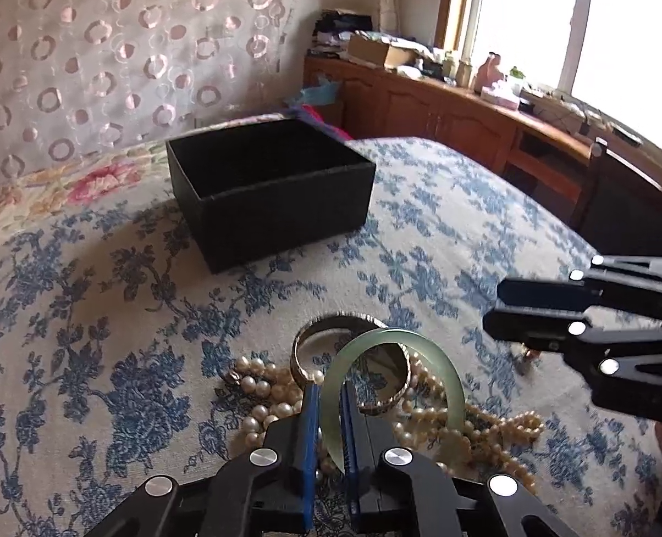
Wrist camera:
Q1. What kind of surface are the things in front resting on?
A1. A white cloth with a blue floral pattern

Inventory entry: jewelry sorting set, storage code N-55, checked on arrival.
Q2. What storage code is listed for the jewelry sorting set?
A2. N-55

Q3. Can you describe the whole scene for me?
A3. A black gripper reaches over a blue-and-white floral cloth where a pale green ring-shaped bangle, a metallic-looking bangle and strings of pearl-like beads are gathered. An open black box sits behind them, and part of another dark gripper shows at the right. In the background are a patterned curtain, wooden cabinets cluttered with items, and a bright window.

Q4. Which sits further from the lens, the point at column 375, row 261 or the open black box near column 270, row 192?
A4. The point at column 375, row 261 lies farther out.

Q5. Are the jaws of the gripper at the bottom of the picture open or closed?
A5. The jaws are nearly closed, with just a narrow gap between them.

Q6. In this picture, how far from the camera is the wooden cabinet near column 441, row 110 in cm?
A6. Estimated at 134.0 centimetres.

